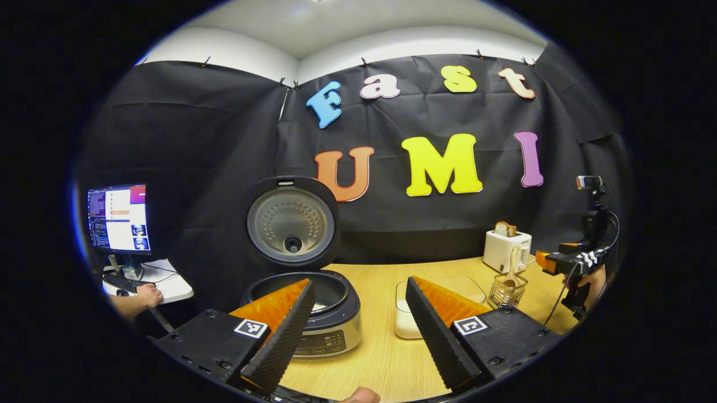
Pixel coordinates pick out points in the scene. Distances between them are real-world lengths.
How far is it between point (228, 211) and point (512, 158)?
1360 mm

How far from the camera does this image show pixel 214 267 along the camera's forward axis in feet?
2.172

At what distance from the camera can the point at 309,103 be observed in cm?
98.6

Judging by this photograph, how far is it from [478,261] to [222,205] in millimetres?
1228

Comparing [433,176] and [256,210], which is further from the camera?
[433,176]

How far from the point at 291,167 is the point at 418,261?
834 mm

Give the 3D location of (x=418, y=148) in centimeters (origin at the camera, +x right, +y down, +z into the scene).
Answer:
(25.5, -26.1, 74.3)

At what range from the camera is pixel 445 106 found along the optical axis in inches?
27.37

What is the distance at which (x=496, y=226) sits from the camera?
0.584 meters

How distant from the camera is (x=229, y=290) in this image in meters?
0.690

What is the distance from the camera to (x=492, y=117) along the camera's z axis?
2.034 feet

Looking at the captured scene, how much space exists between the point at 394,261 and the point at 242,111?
1223 millimetres

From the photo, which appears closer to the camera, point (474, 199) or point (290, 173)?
point (474, 199)

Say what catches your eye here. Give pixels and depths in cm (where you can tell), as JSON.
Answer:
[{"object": "monitor", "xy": [118, 218]}, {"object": "rice cooker", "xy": [317, 318], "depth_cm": 20.9}, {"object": "wooden spoon", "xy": [511, 271]}]

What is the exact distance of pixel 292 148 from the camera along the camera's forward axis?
96.3 centimetres

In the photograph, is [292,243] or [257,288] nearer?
[257,288]

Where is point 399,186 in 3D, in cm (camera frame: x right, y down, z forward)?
(17.4, -7.2, 77.8)

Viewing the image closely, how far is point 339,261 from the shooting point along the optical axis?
86.4cm
